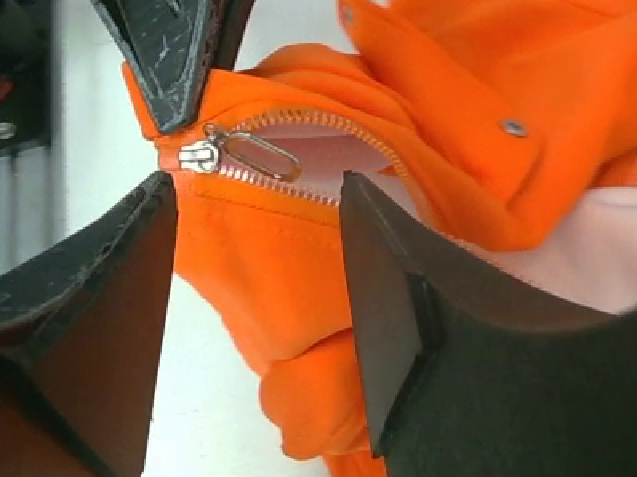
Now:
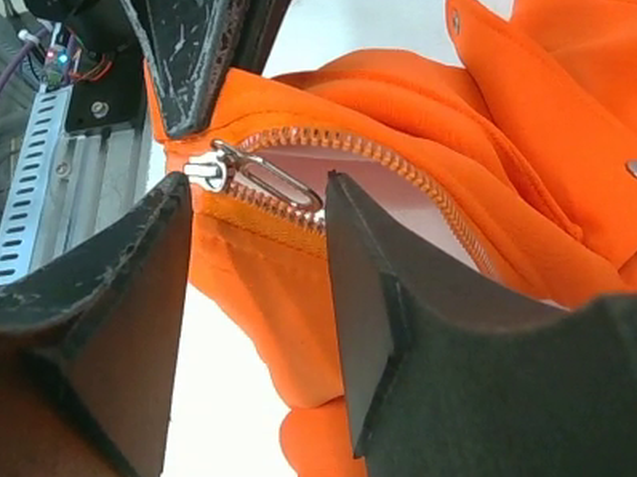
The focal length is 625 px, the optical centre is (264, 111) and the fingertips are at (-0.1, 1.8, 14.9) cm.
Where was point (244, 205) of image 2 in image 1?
[233, 182]
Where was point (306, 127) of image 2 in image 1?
[286, 110]
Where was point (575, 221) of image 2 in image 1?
[470, 173]
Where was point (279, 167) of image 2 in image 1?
[269, 141]
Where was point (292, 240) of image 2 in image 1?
[277, 207]
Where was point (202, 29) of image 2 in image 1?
[186, 38]
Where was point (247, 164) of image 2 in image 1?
[236, 145]
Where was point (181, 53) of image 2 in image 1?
[167, 60]
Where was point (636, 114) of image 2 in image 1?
[499, 78]
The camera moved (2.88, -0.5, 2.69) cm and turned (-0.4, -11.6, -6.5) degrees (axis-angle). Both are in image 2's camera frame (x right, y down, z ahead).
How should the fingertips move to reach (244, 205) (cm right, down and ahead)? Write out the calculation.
Same point in image 1: (233, 182)
Lens distortion: small
Without the rotation = (233, 182) rotated by (0.4, 11.6, 6.5) degrees = (352, 181)
Disparity in x = 352 - 244 = 108 px
Pixels from centre = 352 - 264 = 88 px
Depth = (focal length * move right - pixels from centre * move ahead) / disparity = (625 * 2.88 - 88 * 2.69) / 108 = (1800 - 236.72) / 108 = 1563.28 / 108 = 14.5 cm
Right of the camera = (x - centre x) * depth / focal length = (244 - 264) * 14.5 / 625 = -0.5 cm
Down from the camera = (y - centre y) * depth / focal length = (205 - 111) * 14.5 / 625 = 2.2 cm
Offset = (right, down, depth) - fingertips = (-0.5, 2.2, 14.5) - (-0.1, 1.8, 14.9) = (-0.4, 0.4, -0.4) cm
Would the fingertips close on that exact spot? yes
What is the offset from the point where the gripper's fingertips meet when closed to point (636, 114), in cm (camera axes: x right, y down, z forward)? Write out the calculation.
Same point in image 1: (499, 78)
Lens distortion: small, but the point shifts too little to triangulate reliably
Depth by eye ~ 32.1 cm
Right of the camera ~ 19.3 cm
Down from the camera ~ 0.1 cm
Offset = (right, down, depth) - fingertips = (19.3, 0.1, 32.1) - (-0.1, 1.8, 14.9) = (19.4, -1.7, 17.2) cm
Would the fingertips close on that exact spot? no
